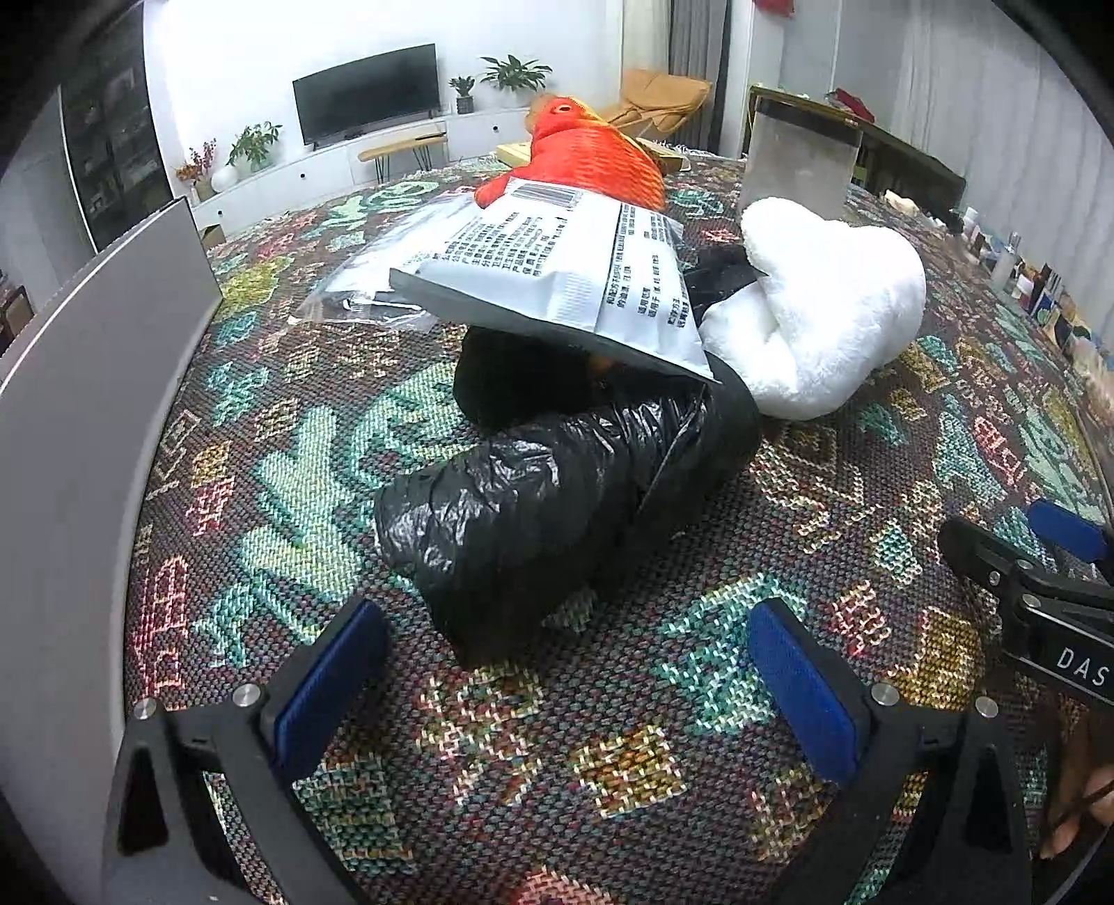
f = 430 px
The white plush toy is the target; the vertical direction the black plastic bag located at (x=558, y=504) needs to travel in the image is up.
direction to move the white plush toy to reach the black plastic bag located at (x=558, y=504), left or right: left
